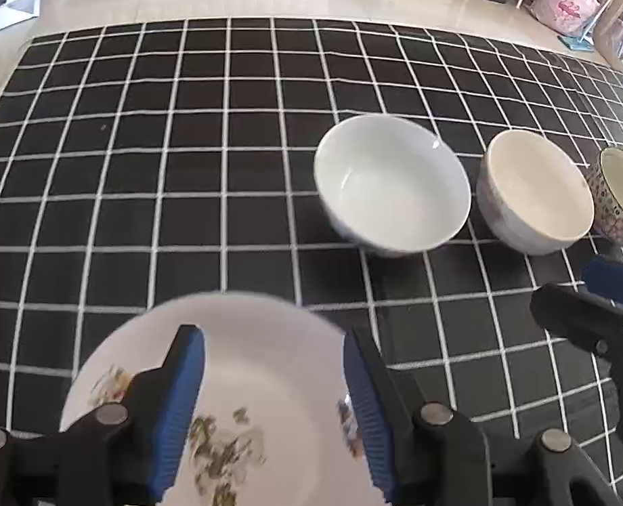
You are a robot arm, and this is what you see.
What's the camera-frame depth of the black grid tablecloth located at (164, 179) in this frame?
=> 12.2 inches
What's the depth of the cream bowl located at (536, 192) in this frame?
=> 12.9 inches
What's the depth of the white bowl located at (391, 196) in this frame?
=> 12.3 inches
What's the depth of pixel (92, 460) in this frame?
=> 2.4 inches
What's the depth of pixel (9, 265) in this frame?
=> 10.0 inches
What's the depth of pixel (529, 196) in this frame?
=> 13.1 inches
